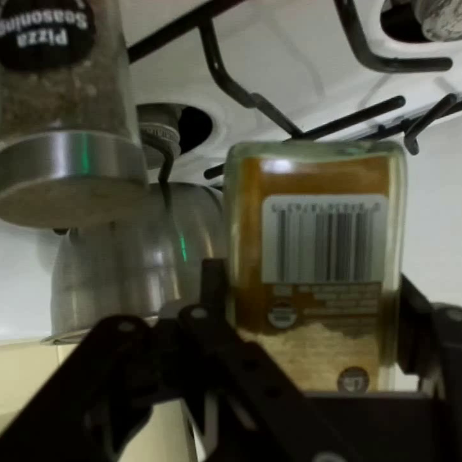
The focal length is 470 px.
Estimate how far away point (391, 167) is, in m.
0.131
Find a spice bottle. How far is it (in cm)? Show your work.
Position in the image: (314, 193)
Edges: (229, 266), (399, 267)
Size in the image = sqrt((399 - 229)^2 + (267 - 266)^2) = 170 px
Real size ≈ 4.9 cm
Depth = focal length * real size / size in the image = 470 * 4.9 / 170 = 13.5 cm
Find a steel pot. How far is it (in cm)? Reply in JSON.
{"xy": [128, 262], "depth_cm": 26.0}
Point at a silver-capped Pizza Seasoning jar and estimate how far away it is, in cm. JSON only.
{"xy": [68, 171], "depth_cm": 11.8}
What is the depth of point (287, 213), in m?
0.134
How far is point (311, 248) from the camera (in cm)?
13.5
